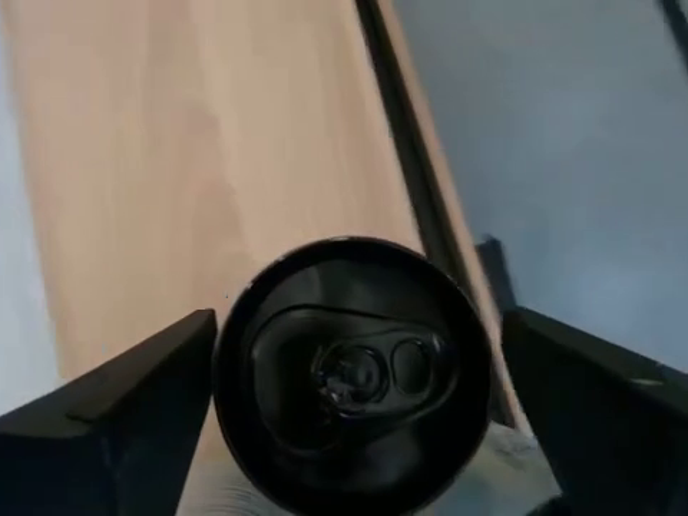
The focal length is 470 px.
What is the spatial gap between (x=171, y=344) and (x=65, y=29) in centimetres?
25.1

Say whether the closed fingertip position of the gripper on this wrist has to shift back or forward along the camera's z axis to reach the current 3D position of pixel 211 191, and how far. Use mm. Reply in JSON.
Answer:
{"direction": "forward", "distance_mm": 135}

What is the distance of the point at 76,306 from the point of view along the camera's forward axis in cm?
22.6

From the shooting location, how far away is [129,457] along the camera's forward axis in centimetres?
6.5

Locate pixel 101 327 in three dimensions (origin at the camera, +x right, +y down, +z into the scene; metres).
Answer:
(-0.122, 0.035, 0.225)

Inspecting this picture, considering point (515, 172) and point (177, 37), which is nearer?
point (177, 37)

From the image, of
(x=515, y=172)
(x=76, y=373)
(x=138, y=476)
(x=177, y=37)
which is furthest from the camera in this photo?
(x=515, y=172)

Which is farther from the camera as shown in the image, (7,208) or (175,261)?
(7,208)

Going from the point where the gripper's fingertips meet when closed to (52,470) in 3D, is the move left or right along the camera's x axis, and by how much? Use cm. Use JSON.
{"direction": "left", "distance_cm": 3.6}

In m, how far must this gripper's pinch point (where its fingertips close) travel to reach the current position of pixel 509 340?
0.03

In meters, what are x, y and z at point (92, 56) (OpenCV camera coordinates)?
(-0.139, -0.111, 0.248)

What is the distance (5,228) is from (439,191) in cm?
26.5

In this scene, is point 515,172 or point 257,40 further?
point 515,172

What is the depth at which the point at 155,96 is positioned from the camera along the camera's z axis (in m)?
0.25

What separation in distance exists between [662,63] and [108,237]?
1514 mm

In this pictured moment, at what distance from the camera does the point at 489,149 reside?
117.6 centimetres

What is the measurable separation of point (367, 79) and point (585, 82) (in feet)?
3.95

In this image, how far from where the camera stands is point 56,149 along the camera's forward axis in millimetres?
237

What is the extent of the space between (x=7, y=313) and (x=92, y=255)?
0.08 metres

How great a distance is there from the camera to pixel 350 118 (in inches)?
10.33

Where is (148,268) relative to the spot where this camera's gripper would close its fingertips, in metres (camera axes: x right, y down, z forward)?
(-0.106, -0.013, 0.124)

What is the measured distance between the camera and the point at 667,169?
1228mm

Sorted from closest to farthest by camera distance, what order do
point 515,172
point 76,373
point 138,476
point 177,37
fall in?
point 138,476, point 76,373, point 177,37, point 515,172

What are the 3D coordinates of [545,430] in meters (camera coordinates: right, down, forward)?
(0.039, 0.034, 0.092)

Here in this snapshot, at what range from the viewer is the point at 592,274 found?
3.797 feet

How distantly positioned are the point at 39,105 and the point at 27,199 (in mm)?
64

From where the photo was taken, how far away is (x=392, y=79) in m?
0.29
